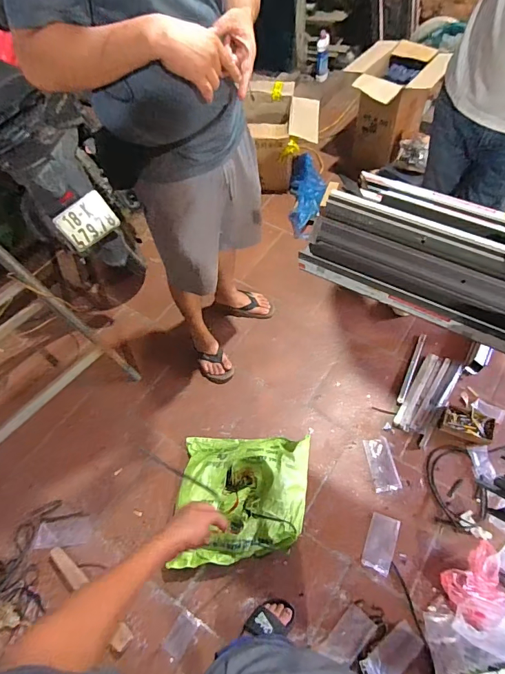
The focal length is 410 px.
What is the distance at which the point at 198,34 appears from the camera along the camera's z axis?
757 mm

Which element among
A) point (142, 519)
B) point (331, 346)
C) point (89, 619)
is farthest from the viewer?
point (331, 346)

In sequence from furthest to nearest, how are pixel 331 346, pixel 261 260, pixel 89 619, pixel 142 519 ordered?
pixel 261 260 → pixel 331 346 → pixel 142 519 → pixel 89 619

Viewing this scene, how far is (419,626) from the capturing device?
1145 mm

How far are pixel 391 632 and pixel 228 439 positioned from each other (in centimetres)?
80.2

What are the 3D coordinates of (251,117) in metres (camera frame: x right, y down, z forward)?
(-0.004, -1.196, 2.298)

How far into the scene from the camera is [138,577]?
0.51m

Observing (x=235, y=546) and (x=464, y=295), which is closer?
(x=464, y=295)

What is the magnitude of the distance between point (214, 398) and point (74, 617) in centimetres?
121.7

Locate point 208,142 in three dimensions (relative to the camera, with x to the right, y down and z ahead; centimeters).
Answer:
(-10.8, -48.1, 104.2)

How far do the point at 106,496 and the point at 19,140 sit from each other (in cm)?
122.1

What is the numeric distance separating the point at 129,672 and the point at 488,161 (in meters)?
1.78

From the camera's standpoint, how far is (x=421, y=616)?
1156 millimetres

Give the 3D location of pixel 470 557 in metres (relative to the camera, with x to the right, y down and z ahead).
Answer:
(0.685, 0.692, 1.212)

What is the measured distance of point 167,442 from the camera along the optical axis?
153.1 centimetres

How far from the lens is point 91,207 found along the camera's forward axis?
5.096 ft

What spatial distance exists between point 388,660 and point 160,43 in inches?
62.92

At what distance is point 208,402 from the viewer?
1624mm

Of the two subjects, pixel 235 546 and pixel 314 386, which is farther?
pixel 314 386

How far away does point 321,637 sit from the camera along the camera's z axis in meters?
1.16

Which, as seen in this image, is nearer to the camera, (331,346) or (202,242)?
(202,242)

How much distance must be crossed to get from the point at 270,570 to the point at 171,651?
36.5 centimetres

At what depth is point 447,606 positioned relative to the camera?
116.8cm
